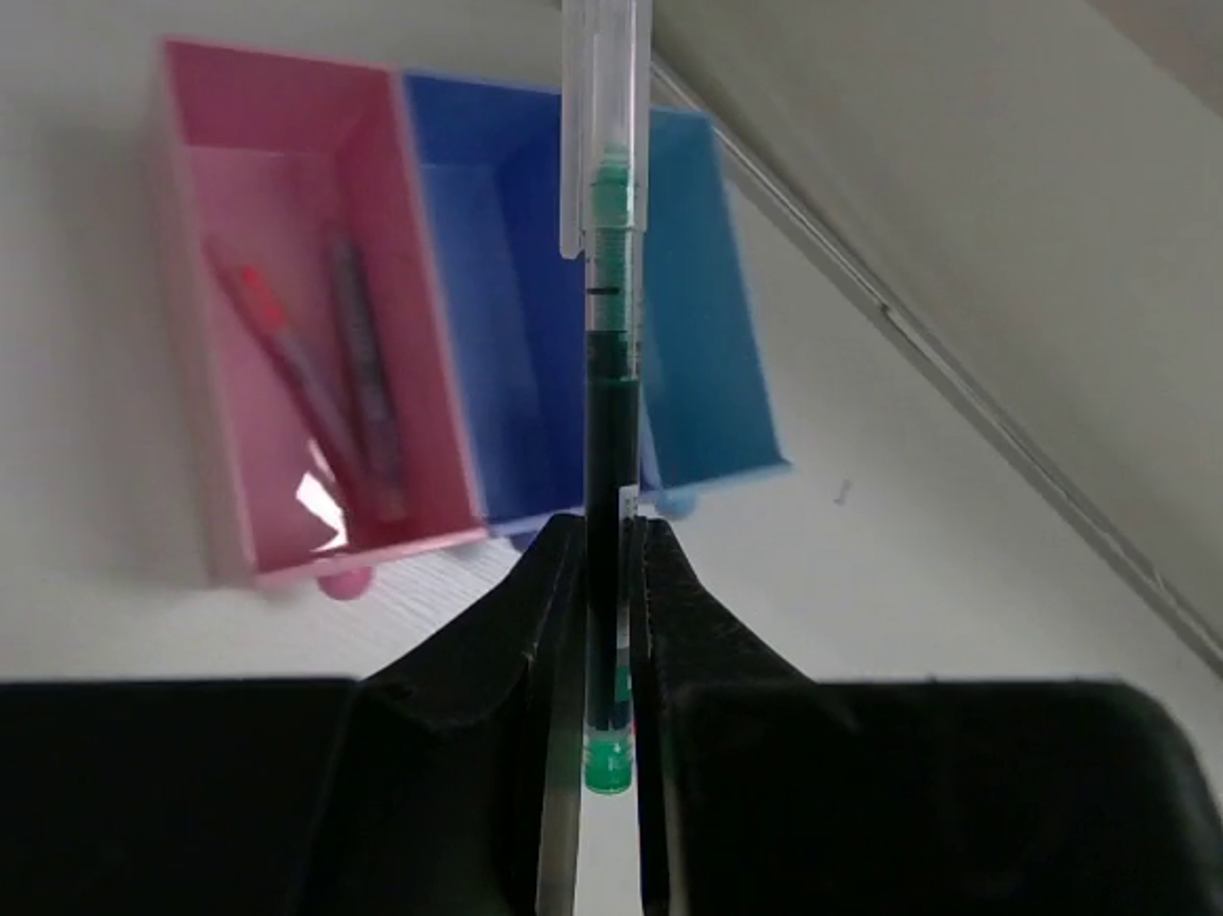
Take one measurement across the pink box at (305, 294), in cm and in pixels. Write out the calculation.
True size ≈ 17.8 cm
Edge pixels: (263, 52), (357, 592)
Size in pixels = √((357 − 263)² + (592 − 52)²) = 548 px
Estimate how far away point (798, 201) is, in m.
0.54
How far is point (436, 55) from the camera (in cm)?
37.8
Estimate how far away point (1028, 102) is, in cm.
42.3
